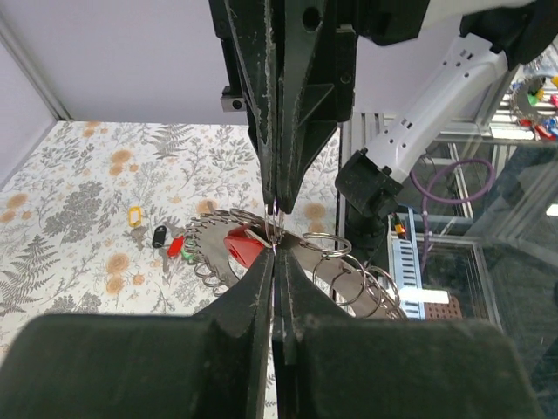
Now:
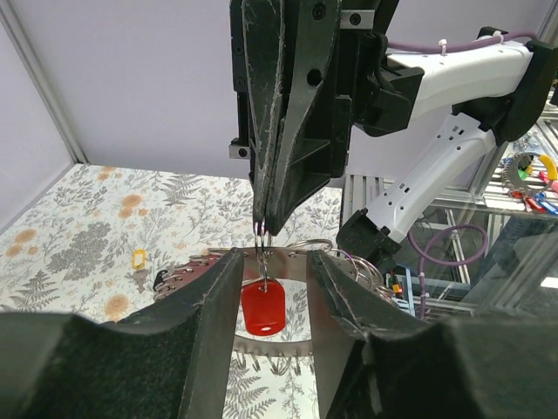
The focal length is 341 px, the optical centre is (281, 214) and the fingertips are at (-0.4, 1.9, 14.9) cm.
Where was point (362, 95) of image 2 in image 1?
[365, 5]
